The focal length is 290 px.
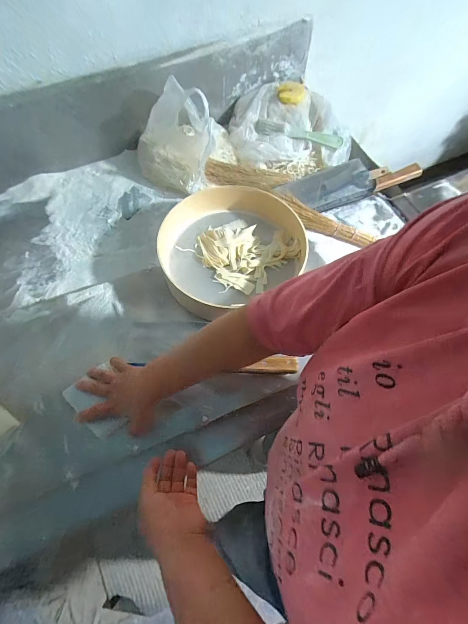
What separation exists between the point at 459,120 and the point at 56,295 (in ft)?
5.904

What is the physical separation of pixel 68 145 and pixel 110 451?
0.709 meters

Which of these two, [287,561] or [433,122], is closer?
[287,561]

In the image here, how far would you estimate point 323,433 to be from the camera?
0.243m

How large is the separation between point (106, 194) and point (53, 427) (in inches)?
21.37

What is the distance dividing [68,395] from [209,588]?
35.6 cm

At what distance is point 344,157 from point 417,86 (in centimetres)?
72.1

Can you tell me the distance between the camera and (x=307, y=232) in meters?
0.661

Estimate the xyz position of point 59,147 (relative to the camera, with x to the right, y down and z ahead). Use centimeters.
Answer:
(-42.4, -39.8, 69.8)

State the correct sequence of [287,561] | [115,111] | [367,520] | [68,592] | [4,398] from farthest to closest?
1. [68,592]
2. [115,111]
3. [4,398]
4. [287,561]
5. [367,520]

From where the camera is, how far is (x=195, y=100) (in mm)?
637

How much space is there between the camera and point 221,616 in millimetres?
267

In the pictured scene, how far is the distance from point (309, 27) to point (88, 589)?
5.912ft

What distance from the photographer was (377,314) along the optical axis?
22.2 centimetres

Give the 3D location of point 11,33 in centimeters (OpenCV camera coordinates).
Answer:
(-39.7, -49.6, 51.2)

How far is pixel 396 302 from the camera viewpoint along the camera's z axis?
210mm

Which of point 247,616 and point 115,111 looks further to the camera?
point 115,111

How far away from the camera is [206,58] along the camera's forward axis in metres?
0.684

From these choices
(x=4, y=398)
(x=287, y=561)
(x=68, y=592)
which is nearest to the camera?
(x=287, y=561)

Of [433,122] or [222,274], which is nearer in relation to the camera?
[222,274]

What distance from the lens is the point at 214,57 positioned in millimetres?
698

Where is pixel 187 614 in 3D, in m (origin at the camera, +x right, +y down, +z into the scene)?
(-0.044, 0.286, 0.267)

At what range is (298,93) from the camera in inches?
29.96
